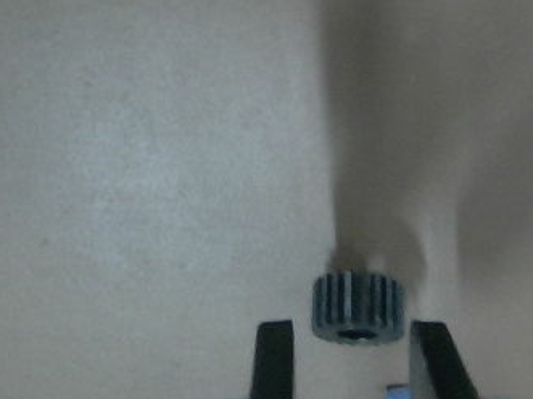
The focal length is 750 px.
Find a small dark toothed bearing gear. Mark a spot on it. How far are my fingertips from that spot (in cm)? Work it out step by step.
Where the fingertips would meet: pixel (349, 369), depth ≈ 16.0 cm
Small dark toothed bearing gear: pixel (358, 304), depth ≈ 16.3 cm
Forward = object depth - fingertip depth = 16.3 - 16.0 = 0.3 cm
Right of the fingertips ≈ 0.2 cm
Down from the fingertips ≈ -1.3 cm
Distance = √(forward² + right² + down²) = √(0.3² + 0.2² + (-1.3)²) = 1.3 cm
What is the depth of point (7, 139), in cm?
18.4
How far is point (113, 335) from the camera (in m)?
0.20
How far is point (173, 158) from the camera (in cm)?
18.0
